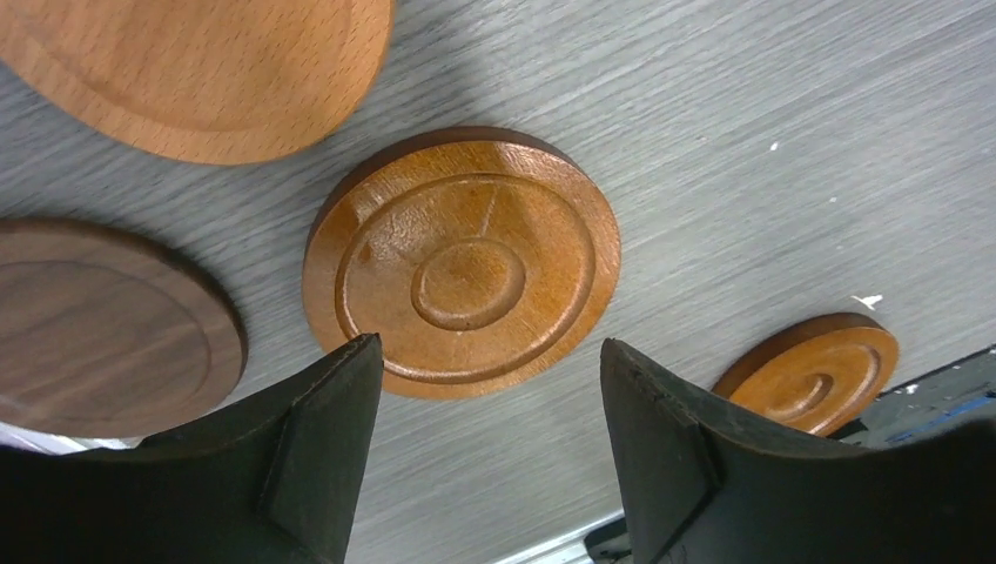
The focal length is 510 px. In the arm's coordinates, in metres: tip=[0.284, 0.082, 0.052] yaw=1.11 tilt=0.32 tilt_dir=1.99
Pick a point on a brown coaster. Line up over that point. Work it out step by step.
Brown coaster: pixel (462, 259)
Where the gripper would land: (469, 278)
Error right in the picture: about -0.003 m
Error up in the picture: about 0.009 m
Picture right, in the arm's axes = (cos(yaw), sin(yaw)) = (cos(1.11), sin(1.11)) = (0.445, 0.896)
Picture up, in the arm's axes = (-sin(yaw), cos(yaw)) = (-0.896, 0.445)
Move = error right * picture right + error up * picture up = -0.003 * (0.445, 0.896) + 0.009 * (-0.896, 0.445) = (-0.009, 0.001) m
New position = tip + move = (0.284, 0.082) + (-0.009, 0.001) = (0.275, 0.083) m
Distance to move = sqrt((-0.009)^2 + 0.001^2) = 0.009 m
Lined up before the move (within 0.02 m)? 0.009 < 0.02, so yes
